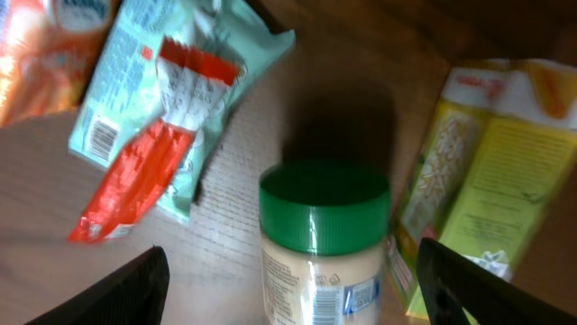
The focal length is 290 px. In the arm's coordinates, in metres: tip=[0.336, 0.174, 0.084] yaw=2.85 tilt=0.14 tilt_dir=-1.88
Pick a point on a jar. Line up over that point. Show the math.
Jar: at (325, 236)
Going straight down, the gripper lands at: (285, 220)
Error right in the image ≈ 0.016 m
Error up in the image ≈ -0.006 m
Image right, in the arm's axes = (cos(yaw), sin(yaw)) = (cos(2.85), sin(2.85)) = (-0.958, 0.287)
Image up, in the arm's axes = (-sin(yaw), cos(yaw)) = (-0.287, -0.958)
Move = error right · image right + error up · image up = 0.016 · (-0.958, 0.287) + (-0.006) · (-0.287, -0.958) = (-0.014, 0.010) m
New position = tip + move = (0.336, 0.174) + (-0.014, 0.010) = (0.322, 0.184) m
Length of the move = √((-0.014)² + 0.010²) = 0.017 m
Lined up to begin with (within 0.02 m)? 0.017 < 0.02, so yes
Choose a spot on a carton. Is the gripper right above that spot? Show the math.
Carton: at (487, 181)
Going straight down, the gripper lands at: (285, 220)
Error right in the image ≈ 0.088 m
Error up in the image ≈ 0.016 m
Image right, in the arm's axes = (cos(yaw), sin(yaw)) = (cos(2.85), sin(2.85)) = (-0.958, 0.287)
Image up, in the arm's axes = (-sin(yaw), cos(yaw)) = (-0.287, -0.958)
Move = error right · image right + error up · image up = 0.088 · (-0.958, 0.287) + 0.016 · (-0.287, -0.958) = (-0.089, 0.010) m
New position = tip + move = (0.336, 0.174) + (-0.089, 0.010) = (0.247, 0.184) m
Length of the move = √((-0.089)² + 0.010²) = 0.090 m
Lined up (within 0.02 m)? 0.090 ≥ 0.02, so no
